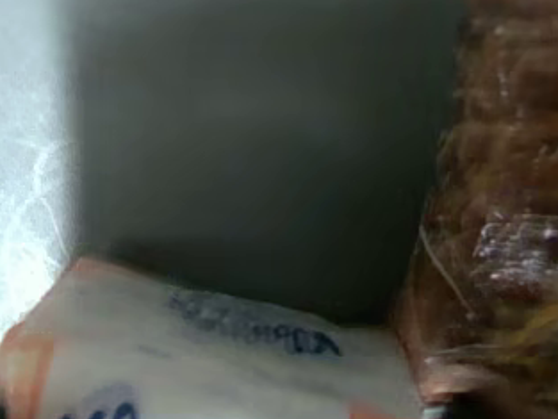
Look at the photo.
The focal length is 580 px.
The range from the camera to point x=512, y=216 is 8.4 centimetres.
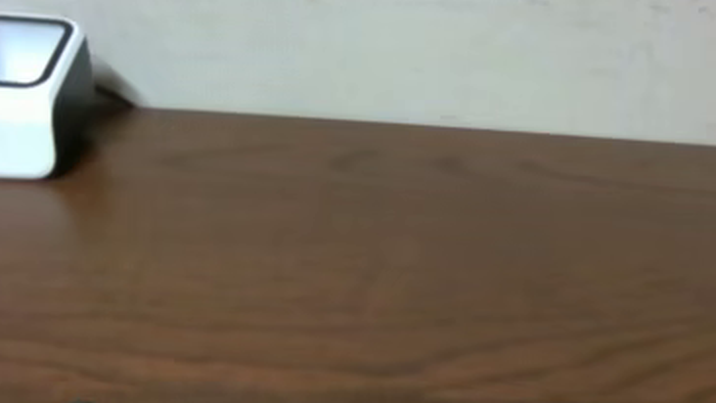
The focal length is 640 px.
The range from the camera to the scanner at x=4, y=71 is 48.0 centimetres.
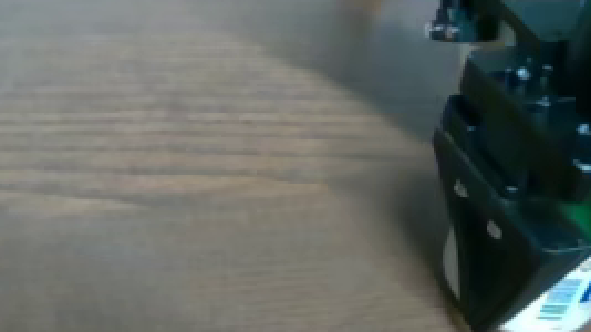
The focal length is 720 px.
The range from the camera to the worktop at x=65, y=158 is 33.6 centimetres.
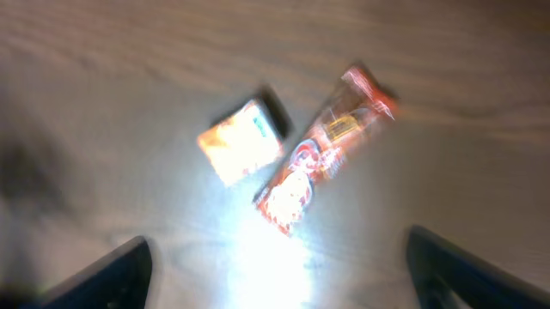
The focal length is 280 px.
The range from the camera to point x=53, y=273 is 40.6 centimetres.
